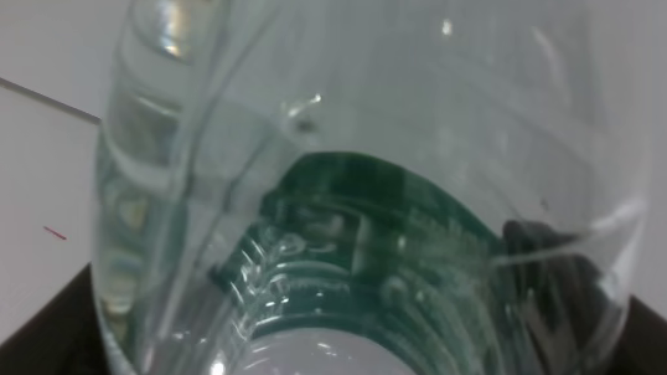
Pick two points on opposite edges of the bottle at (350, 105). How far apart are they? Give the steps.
Real span: about 19.9 cm
Edge pixels: (108, 105), (642, 105)
Span in pixels = 642 - 108 = 534 px
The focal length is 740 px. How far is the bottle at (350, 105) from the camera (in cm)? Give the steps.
Depth = focal length * real span / span in pixels = 740 * 19.9 / 534 = 27.6 cm
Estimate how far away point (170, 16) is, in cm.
27.9
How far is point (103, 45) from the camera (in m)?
0.297
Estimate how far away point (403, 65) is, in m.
0.266
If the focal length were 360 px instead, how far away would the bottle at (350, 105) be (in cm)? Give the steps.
Depth = focal length * real span / span in pixels = 360 * 19.9 / 534 = 13.4 cm
